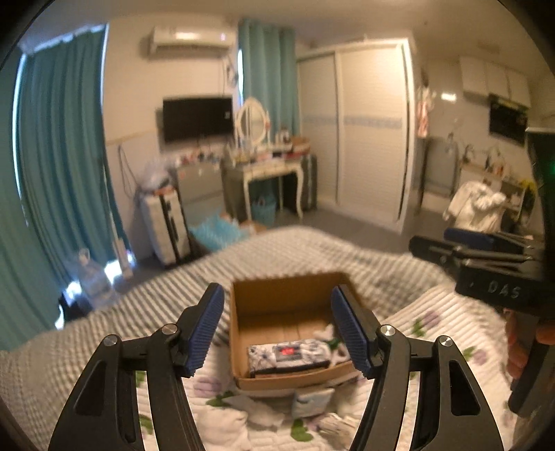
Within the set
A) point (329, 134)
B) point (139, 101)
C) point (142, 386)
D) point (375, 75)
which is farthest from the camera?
point (329, 134)

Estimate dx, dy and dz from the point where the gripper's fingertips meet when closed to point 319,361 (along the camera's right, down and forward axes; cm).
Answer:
(6.2, 14.4, 12.5)

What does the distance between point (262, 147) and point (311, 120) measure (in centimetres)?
79.6

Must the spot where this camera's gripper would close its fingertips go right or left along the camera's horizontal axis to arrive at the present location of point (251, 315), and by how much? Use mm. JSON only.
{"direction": "left", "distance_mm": 48}

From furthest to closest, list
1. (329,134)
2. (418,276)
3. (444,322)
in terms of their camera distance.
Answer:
(329,134) > (418,276) > (444,322)

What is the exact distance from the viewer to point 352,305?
0.096 metres

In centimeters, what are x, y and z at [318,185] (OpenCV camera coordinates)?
(56.0, -62.8, 270.1)

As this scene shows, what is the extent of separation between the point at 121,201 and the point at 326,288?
1.894 meters

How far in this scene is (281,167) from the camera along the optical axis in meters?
2.098

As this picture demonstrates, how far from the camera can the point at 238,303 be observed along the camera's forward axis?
15.18 inches

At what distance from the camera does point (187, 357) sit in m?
0.067

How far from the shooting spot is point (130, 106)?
1.305 metres

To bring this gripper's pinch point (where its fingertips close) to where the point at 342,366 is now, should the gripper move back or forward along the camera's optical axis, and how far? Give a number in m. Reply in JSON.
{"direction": "forward", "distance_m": 0.103}

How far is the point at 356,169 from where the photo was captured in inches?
86.93

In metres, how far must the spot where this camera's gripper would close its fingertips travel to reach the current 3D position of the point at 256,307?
0.295

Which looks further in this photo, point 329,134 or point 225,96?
point 329,134

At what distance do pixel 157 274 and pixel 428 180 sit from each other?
353.7cm

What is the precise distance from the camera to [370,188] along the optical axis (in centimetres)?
215.2

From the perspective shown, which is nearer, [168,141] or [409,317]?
[409,317]

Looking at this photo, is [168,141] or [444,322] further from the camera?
[168,141]

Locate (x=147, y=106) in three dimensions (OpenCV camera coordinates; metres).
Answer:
(-1.131, -1.128, 1.411)

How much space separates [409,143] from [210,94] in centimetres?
201.7

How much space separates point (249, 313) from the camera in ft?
1.336

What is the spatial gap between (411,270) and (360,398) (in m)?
0.302

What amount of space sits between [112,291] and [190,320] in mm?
1662

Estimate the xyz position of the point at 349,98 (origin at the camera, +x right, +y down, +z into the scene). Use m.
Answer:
(0.807, -1.473, 1.901)

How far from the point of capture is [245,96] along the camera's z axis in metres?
1.955
